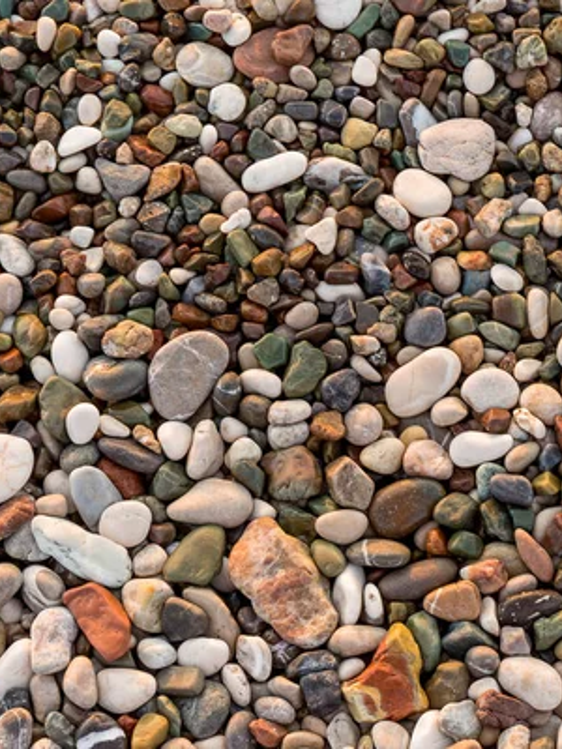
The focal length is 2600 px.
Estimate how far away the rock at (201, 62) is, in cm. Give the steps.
Endpoints: (175, 64), (233, 65)
True size: about 2.9 cm
Size in the image = sqrt((233 - 175)^2 + (65 - 64)^2) = 58 px
Distance from the camera = focal length * true size / size in the image = 2600 * 2.9 / 58 = 130.0 cm
